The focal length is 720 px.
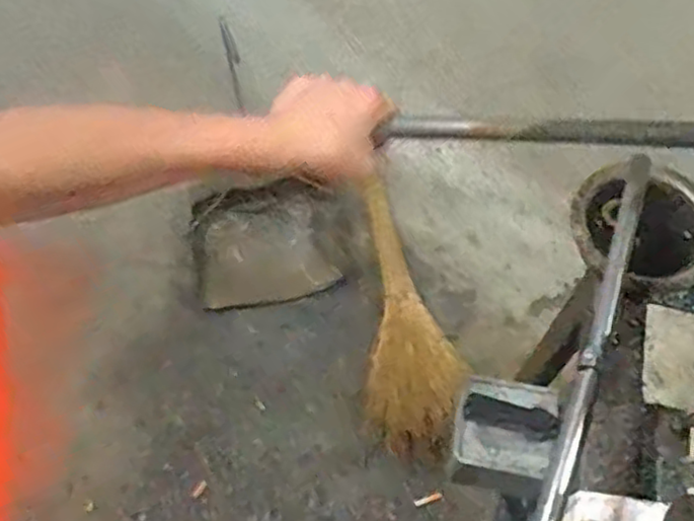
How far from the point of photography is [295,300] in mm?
1508

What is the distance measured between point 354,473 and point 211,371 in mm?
344

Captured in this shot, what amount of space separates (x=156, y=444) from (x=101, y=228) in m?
0.436

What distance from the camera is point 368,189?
1585mm

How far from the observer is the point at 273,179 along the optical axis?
1559mm

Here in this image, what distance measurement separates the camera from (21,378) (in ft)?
4.572

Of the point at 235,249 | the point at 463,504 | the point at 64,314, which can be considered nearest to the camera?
the point at 463,504

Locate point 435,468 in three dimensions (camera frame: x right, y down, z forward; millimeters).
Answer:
(163, 385, 1333)

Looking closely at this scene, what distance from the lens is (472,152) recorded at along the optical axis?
1633 millimetres

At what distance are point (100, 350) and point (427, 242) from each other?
0.722m

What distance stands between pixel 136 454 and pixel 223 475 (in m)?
0.170

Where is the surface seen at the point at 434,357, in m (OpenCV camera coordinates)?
(0.168, 0.187, 1.394)

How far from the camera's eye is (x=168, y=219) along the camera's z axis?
4.771ft

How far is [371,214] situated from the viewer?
1596 millimetres

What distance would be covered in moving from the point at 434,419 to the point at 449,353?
5.17 inches

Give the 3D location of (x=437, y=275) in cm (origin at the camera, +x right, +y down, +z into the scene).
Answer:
(19.0, 3.1, 152.3)

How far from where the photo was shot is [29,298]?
1413mm

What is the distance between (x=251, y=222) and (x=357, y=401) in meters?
0.477

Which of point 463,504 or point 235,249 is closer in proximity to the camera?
point 463,504

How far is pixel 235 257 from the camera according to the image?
5.203ft

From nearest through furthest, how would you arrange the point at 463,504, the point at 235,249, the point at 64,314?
1. the point at 463,504
2. the point at 64,314
3. the point at 235,249

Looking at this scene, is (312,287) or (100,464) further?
(312,287)

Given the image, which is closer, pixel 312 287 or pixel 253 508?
pixel 253 508
